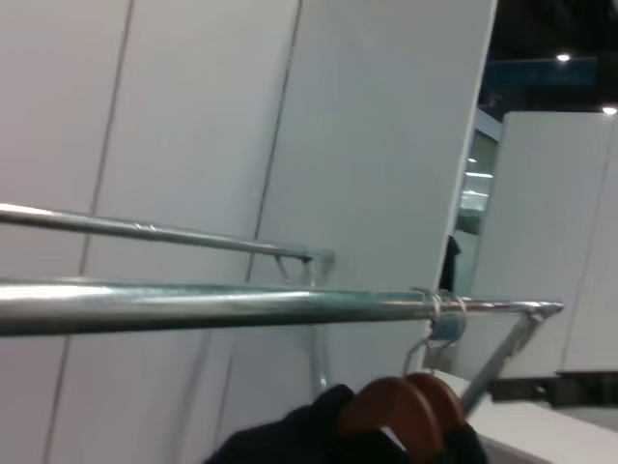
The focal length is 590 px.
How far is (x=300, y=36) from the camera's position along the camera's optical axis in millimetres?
1236

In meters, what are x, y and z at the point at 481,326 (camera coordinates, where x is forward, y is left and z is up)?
(2.442, -0.711, -0.359)

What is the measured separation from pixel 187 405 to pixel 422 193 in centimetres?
63.1

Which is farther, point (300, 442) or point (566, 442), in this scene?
point (566, 442)

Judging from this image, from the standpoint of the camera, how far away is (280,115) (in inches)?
49.45

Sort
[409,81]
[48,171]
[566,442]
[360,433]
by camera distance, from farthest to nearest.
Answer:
[566,442] → [409,81] → [48,171] → [360,433]

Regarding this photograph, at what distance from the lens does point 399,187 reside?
3.583ft

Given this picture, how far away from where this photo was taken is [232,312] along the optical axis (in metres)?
0.319

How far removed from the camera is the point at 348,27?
1.173 m

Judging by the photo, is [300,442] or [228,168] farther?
[228,168]

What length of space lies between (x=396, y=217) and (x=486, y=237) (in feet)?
4.837

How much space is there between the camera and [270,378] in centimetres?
123.9

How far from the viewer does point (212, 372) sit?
49.11 inches

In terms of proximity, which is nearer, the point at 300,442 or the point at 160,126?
the point at 300,442

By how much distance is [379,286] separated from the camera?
1101 mm

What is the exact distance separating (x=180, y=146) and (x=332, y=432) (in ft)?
2.154

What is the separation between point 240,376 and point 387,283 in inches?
16.14

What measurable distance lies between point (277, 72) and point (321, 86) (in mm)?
97

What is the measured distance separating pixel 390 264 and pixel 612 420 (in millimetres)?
1696

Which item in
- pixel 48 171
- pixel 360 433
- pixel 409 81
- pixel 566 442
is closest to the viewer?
pixel 360 433

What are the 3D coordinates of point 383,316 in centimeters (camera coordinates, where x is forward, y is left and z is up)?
(45.3, -5.8, -6.0)

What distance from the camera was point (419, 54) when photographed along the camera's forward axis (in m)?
1.085

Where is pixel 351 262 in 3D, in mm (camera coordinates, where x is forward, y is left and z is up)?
(1140, -84, -45)
